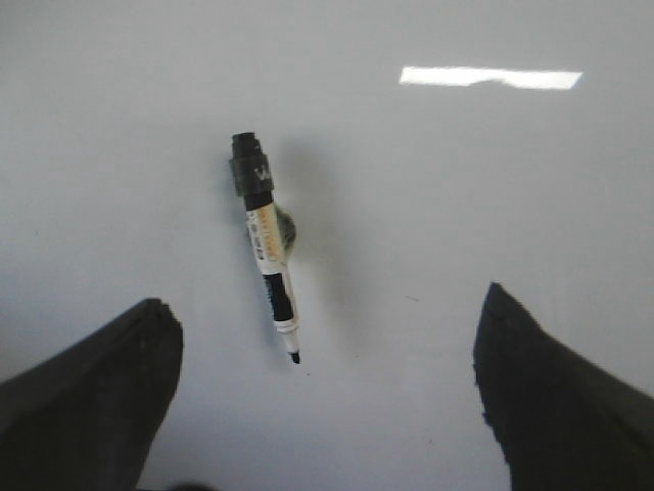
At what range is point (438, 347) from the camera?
1.037 ft

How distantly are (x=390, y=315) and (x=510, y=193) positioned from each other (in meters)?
0.102

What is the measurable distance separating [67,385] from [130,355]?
0.018 metres

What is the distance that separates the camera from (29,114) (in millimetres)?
300

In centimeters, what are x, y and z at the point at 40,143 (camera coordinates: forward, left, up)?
(30.4, 17.3, 4.7)

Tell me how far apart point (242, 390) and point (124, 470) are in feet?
0.828

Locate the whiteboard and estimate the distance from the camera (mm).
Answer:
[491, 226], 298 mm

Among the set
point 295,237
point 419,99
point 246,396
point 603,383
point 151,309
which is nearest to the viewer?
point 603,383

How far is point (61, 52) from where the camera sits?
0.292 m

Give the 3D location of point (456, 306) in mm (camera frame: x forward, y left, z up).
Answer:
(310, -79, -51)

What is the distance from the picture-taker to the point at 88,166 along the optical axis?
12.00 inches

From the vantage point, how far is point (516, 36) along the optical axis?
0.906 feet

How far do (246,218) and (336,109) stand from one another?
0.278 feet

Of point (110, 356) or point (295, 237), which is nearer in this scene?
point (110, 356)

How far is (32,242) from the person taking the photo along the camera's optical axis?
31.8 centimetres

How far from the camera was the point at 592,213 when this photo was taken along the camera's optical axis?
0.960 ft

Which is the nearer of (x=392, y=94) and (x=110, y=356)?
(x=110, y=356)

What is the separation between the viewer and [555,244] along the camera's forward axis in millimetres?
298
